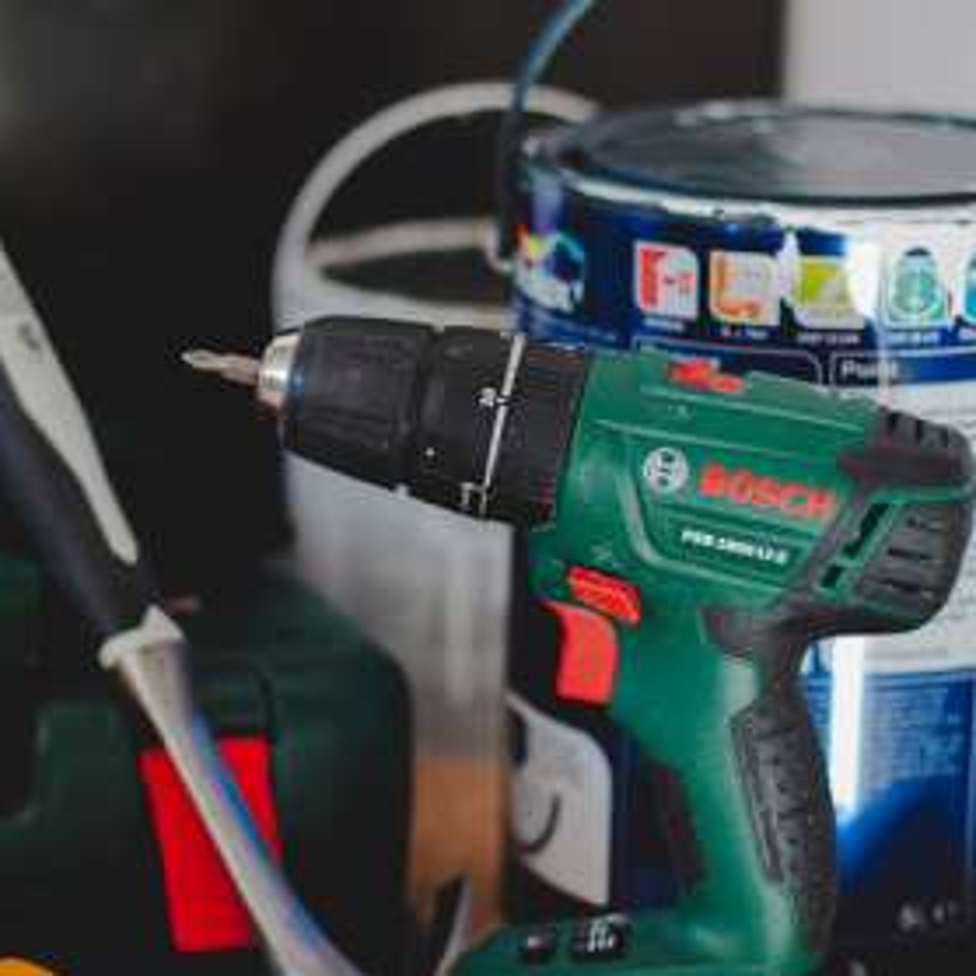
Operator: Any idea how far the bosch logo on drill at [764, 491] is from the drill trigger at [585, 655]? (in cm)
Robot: Roughly 10.0 centimetres.
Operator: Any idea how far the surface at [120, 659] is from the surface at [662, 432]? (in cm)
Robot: Roughly 18.0 centimetres.
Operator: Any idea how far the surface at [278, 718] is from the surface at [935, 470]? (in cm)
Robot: Roughly 22.9 centimetres.
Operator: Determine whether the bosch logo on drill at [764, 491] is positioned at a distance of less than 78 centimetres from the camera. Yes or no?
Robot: No.
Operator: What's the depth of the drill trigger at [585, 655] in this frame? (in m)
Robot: Roughly 1.120 metres.
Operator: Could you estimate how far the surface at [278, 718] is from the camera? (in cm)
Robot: Roughly 117.6 centimetres.
